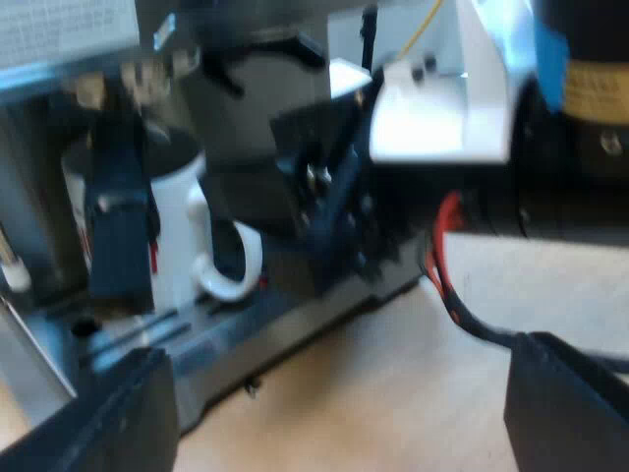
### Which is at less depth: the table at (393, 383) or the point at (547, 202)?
Closer: the point at (547, 202)

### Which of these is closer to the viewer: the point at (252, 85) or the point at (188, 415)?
The point at (188, 415) is nearer the lens.

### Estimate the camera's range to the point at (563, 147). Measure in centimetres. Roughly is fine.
Roughly 19 centimeters from the viewpoint.

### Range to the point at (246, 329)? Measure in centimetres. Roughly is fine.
I'd say 38 centimeters.

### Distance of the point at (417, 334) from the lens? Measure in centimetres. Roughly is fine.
The point at (417, 334) sits about 46 centimeters away.

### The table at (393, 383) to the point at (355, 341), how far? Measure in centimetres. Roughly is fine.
About 5 centimeters, straight-line.

